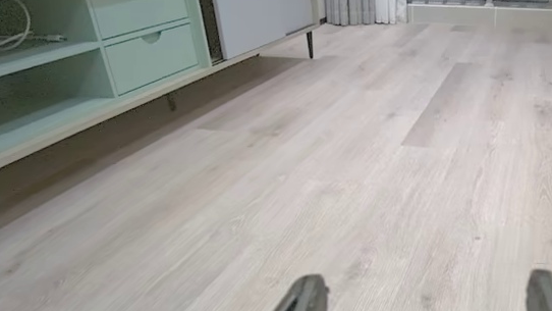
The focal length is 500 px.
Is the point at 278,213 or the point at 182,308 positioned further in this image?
the point at 278,213

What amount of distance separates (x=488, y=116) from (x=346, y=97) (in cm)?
63.1

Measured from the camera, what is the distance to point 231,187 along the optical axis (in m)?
1.51

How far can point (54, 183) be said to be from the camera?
168.6 centimetres

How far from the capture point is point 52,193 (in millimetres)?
1616

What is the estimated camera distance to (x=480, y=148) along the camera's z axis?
1585 mm

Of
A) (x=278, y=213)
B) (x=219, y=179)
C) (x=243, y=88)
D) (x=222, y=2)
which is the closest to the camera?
(x=278, y=213)

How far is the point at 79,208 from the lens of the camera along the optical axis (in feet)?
4.92

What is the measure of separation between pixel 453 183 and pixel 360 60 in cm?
159.4

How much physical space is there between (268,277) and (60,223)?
618mm

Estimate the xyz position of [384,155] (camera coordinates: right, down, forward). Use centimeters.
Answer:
(33.8, -0.1, 160.2)

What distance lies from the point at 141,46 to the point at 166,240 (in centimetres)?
73.8

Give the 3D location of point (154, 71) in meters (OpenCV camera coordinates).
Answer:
(-0.368, -0.259, 1.829)

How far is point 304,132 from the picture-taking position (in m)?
1.87

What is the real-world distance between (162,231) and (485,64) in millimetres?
1990

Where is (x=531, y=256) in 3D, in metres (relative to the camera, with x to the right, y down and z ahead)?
(0.541, 0.216, 0.994)

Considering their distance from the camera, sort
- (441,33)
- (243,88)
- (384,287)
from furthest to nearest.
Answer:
(441,33)
(243,88)
(384,287)

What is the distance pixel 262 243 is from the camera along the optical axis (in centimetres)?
120.8

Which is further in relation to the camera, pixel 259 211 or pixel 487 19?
pixel 487 19

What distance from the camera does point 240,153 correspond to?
173.8 cm

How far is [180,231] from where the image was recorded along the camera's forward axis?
1.31 metres

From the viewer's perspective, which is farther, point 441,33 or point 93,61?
point 441,33

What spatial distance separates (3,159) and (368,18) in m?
2.98
